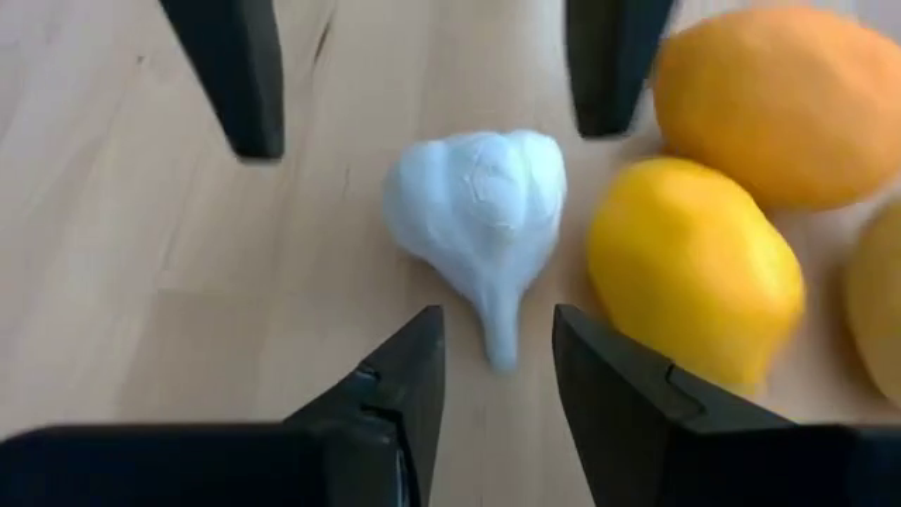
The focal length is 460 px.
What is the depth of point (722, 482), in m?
0.048
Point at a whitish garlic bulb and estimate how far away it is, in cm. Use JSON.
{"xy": [476, 210], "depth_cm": 12.8}
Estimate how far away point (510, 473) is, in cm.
13.6
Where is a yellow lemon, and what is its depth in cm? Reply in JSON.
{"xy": [690, 271], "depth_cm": 12.0}
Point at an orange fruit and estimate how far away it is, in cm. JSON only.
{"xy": [782, 97], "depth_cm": 13.4}
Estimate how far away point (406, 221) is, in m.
0.135
